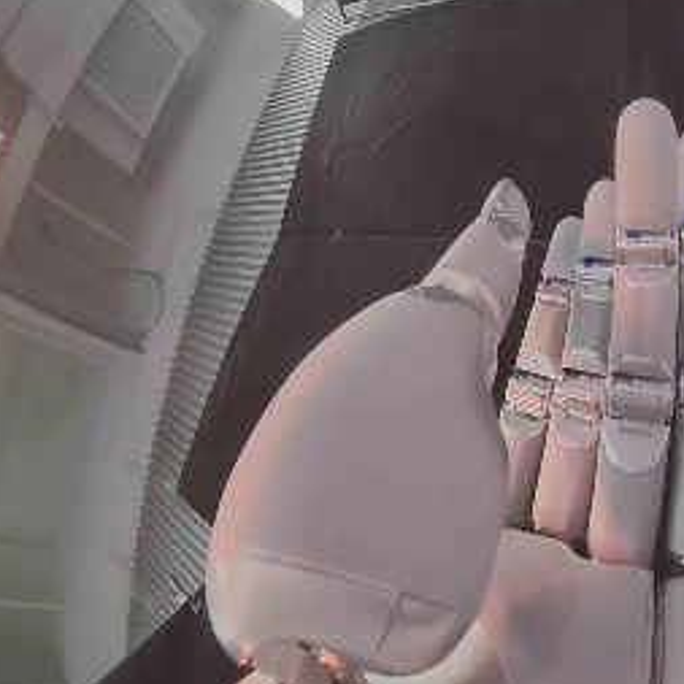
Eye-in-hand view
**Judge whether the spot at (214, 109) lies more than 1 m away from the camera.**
Yes.

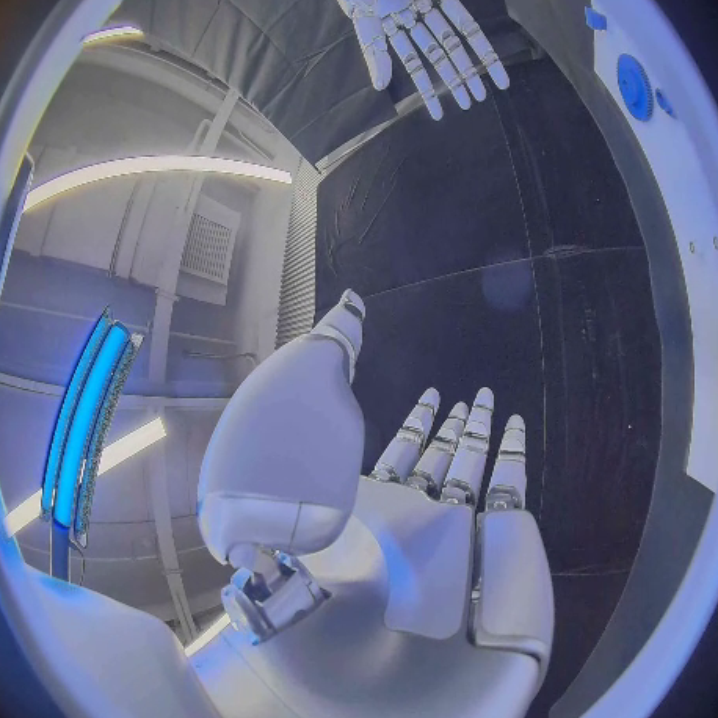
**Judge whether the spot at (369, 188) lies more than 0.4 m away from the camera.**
Yes.

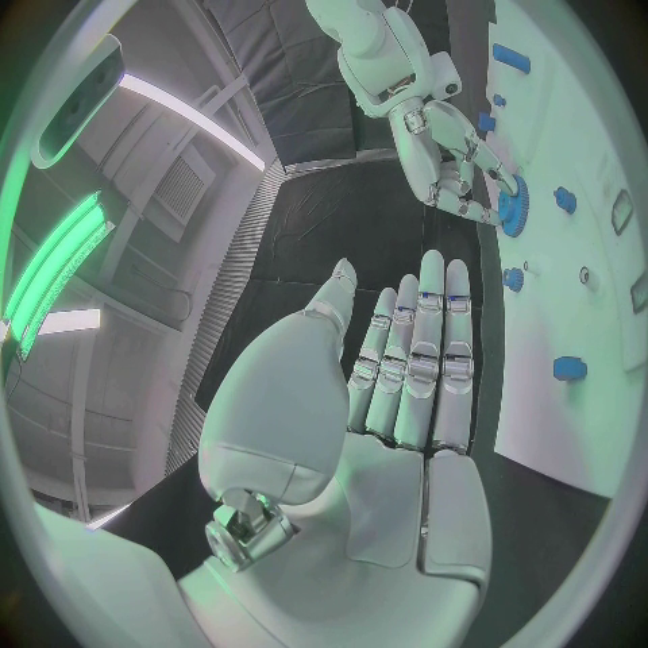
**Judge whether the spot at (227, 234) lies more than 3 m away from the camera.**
No.

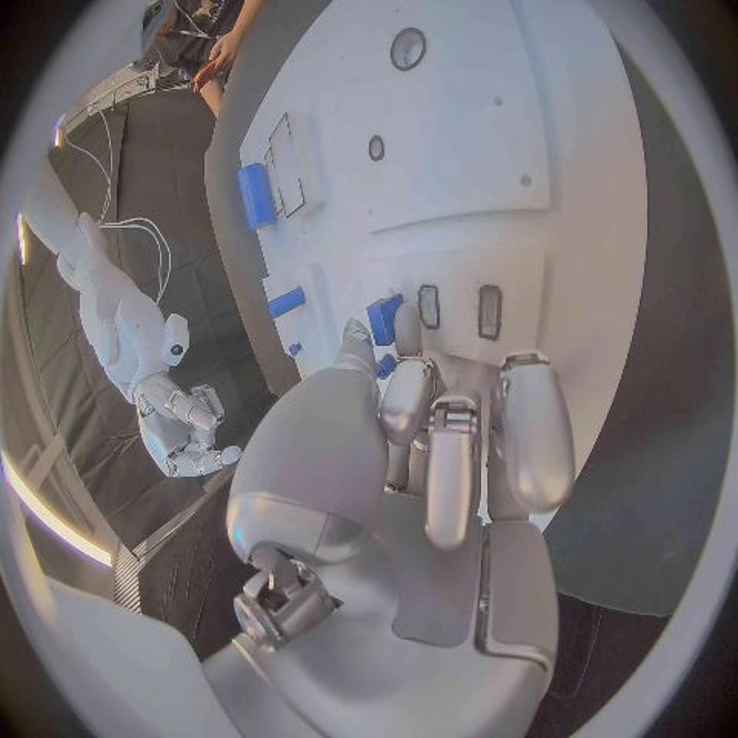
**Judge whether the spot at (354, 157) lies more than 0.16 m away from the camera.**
No.

